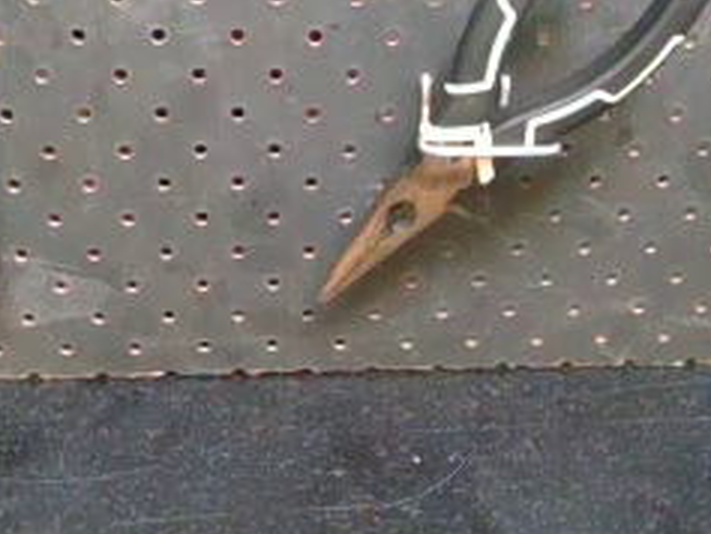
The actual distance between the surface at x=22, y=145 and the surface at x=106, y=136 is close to 2.9 centimetres.
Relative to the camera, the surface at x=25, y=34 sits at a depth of 31.0 centimetres.
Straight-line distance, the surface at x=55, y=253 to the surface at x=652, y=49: 21.1 centimetres.
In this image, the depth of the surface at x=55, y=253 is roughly 34.4 centimetres.
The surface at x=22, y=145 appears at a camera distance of 32.5 centimetres.
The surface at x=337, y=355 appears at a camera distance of 37.9 centimetres.
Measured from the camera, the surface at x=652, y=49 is 30.3 centimetres away.
